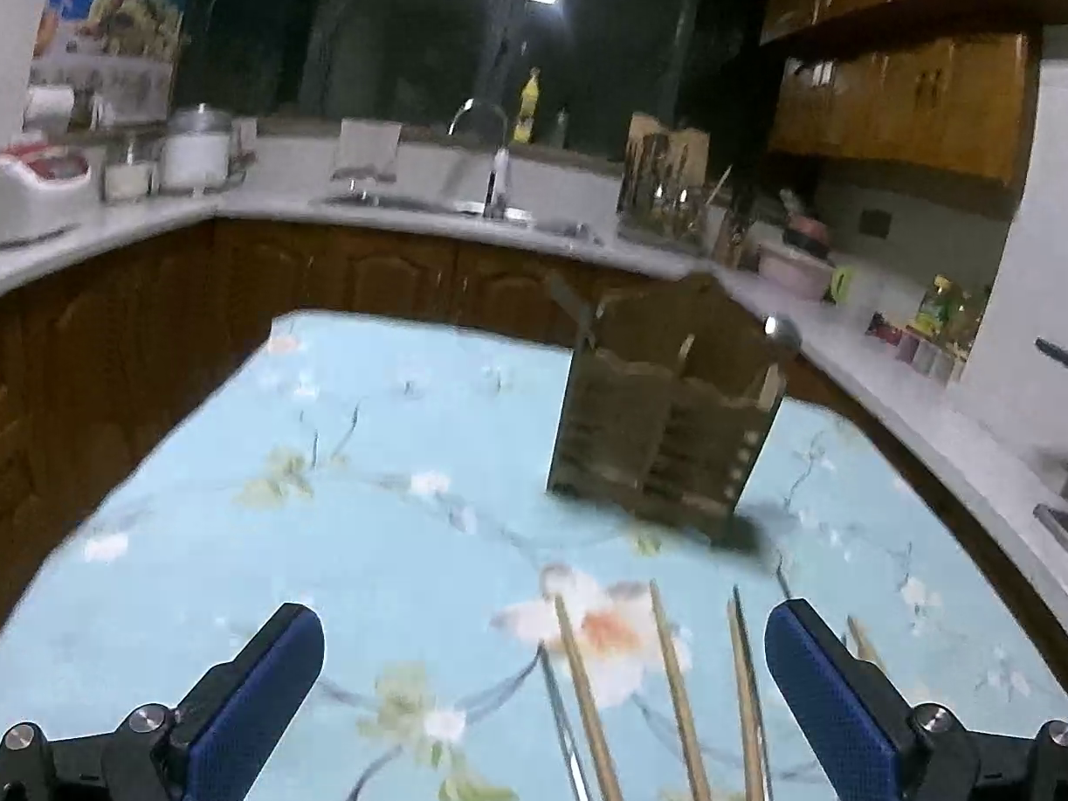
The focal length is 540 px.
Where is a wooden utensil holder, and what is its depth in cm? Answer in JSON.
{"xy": [661, 437], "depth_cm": 37.0}
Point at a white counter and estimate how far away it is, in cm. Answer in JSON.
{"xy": [914, 420], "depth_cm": 64.5}
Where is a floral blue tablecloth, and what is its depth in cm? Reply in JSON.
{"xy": [302, 534], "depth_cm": 31.3}
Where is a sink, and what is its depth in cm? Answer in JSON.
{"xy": [496, 205], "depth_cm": 160.0}
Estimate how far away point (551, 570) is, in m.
0.336
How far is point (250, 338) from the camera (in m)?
1.361
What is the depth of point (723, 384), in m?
0.394
